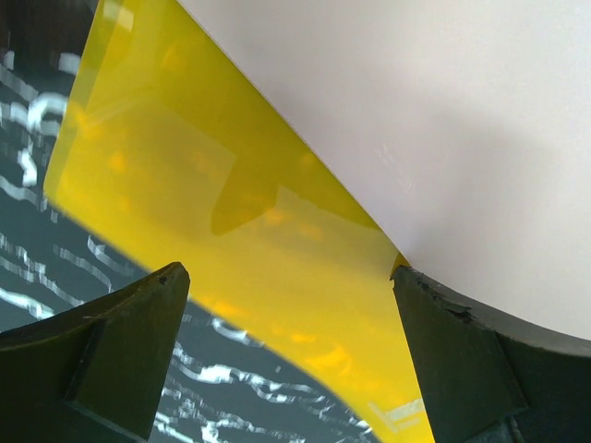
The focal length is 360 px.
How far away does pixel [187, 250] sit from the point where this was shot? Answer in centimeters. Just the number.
17.2
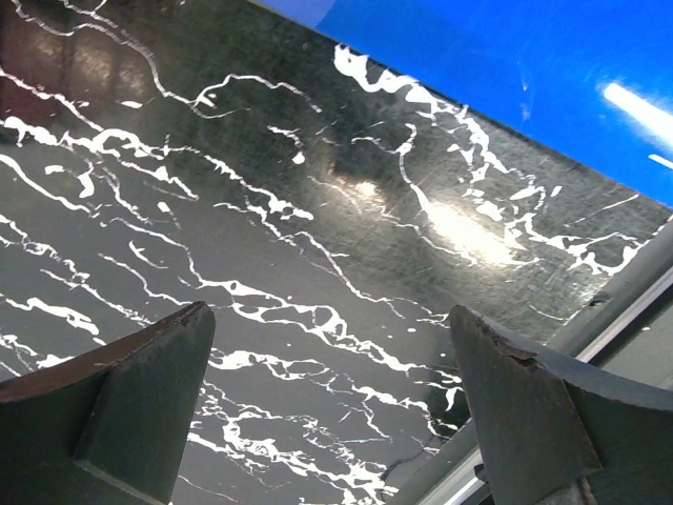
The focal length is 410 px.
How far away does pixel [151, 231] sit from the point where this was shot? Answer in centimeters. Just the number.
25.7
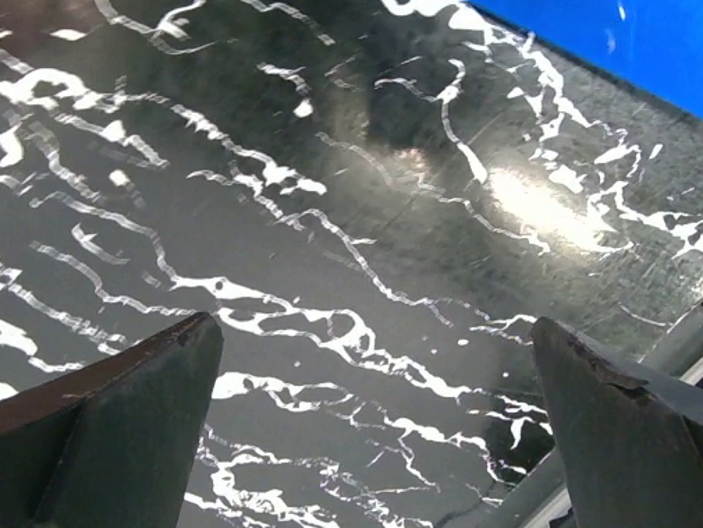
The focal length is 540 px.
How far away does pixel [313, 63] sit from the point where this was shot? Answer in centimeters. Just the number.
20.9
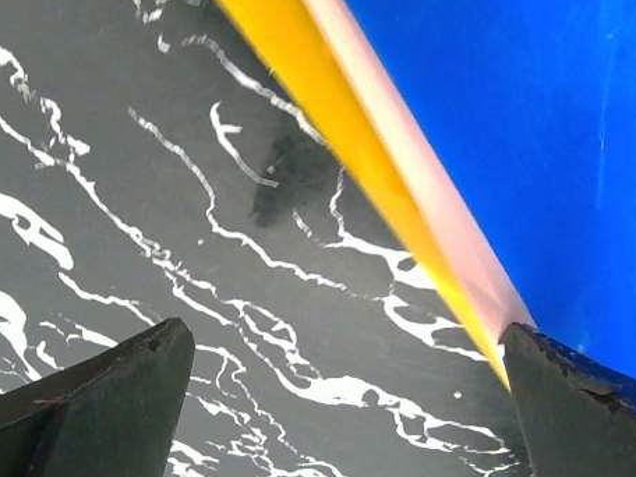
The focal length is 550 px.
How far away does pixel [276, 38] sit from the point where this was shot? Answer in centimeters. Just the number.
13.7
